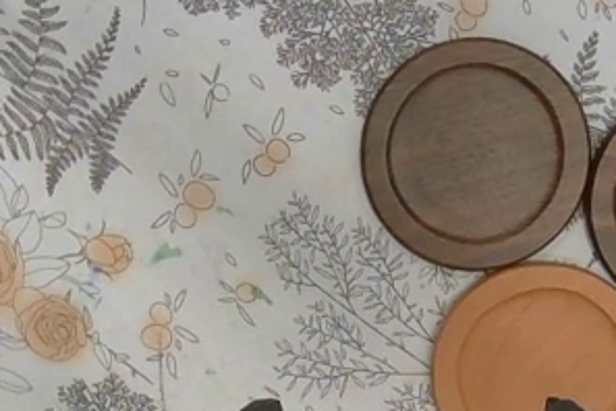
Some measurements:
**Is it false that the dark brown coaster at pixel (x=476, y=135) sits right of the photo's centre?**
No

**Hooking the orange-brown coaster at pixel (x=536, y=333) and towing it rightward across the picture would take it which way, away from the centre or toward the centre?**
Away from the centre

